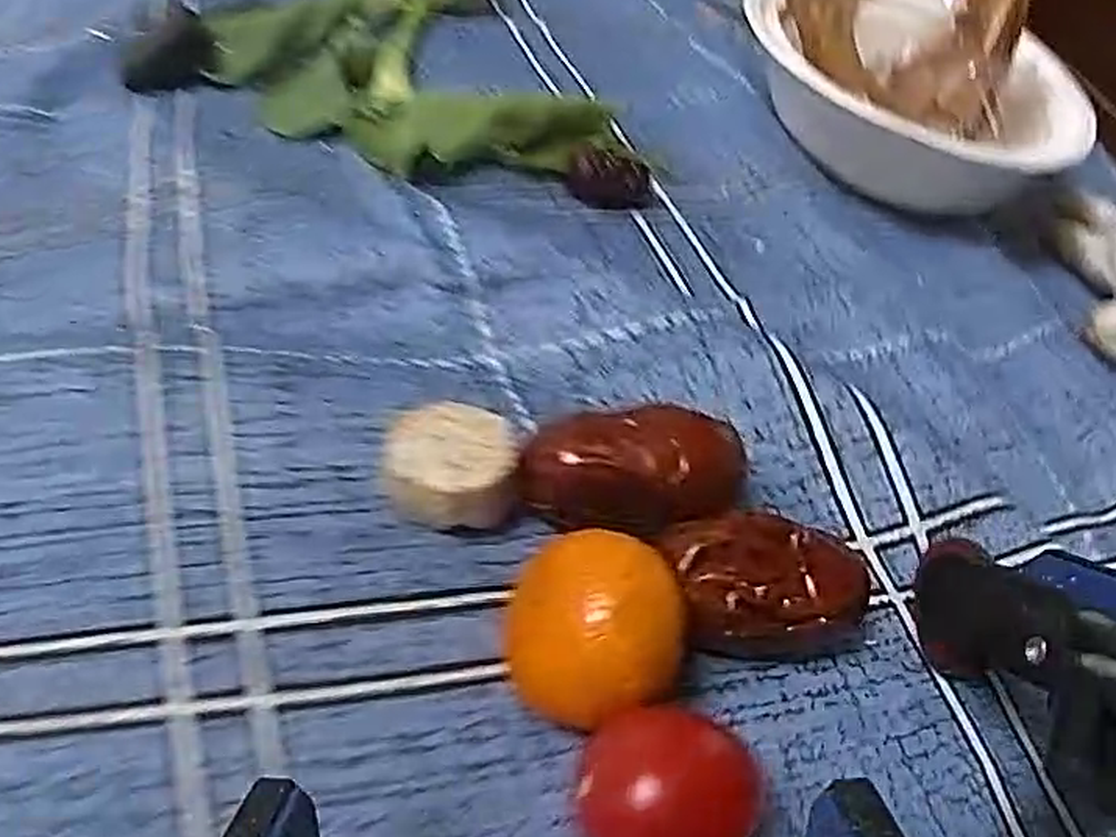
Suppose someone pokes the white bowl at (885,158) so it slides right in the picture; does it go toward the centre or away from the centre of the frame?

away from the centre

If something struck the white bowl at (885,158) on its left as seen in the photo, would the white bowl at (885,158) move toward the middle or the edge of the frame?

the edge

